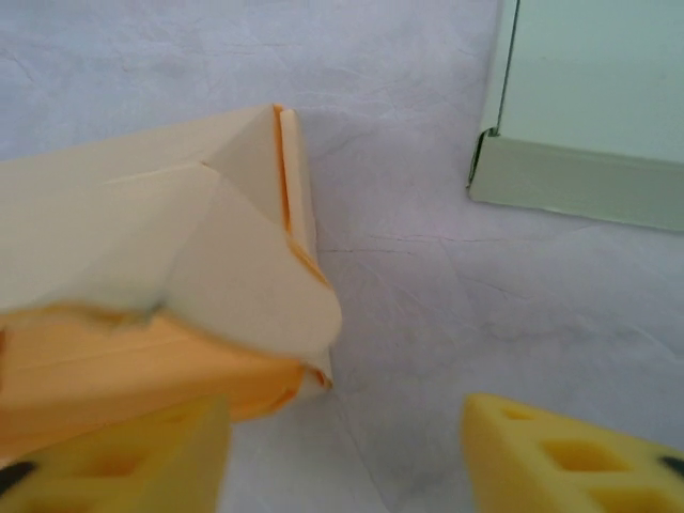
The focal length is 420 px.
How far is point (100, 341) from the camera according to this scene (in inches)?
6.96

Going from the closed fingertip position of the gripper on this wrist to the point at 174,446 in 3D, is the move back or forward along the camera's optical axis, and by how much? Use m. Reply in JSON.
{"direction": "back", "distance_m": 0.024}

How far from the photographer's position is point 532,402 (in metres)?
0.147

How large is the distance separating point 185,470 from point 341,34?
9.01 inches

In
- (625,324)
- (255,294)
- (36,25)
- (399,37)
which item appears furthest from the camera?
(36,25)

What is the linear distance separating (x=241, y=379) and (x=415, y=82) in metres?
0.163

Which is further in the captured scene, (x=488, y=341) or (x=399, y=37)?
(x=399, y=37)

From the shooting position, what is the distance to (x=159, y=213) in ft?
0.202

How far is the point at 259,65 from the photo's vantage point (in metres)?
0.232

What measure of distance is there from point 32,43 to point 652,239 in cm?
36.2

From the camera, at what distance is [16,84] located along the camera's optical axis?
0.255m

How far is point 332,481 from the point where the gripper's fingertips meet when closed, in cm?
6.8

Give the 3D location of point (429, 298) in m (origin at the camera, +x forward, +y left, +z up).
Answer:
(0.167, -0.036, -0.016)

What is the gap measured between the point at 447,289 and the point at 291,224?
2.66 inches

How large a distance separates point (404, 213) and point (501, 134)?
0.176 feet

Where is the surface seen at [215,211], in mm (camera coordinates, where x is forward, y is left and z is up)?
(66, 19, 7)

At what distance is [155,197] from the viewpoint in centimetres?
6.6

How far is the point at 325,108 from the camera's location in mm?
213

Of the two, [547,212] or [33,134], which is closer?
[547,212]

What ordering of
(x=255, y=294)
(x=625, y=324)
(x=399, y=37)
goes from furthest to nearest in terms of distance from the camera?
(x=399, y=37) → (x=625, y=324) → (x=255, y=294)

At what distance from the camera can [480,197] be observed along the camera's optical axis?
6.93 inches

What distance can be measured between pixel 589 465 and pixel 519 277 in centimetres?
10.2

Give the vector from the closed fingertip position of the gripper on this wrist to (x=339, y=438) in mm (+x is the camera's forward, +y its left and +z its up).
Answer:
(58, 1, -30)

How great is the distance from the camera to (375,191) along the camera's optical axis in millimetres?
189

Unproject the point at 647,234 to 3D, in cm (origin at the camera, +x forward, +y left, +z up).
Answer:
(16.4, -12.2, 0.9)

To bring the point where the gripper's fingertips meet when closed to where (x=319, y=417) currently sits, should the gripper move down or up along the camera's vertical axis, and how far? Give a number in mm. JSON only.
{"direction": "down", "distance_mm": 24}
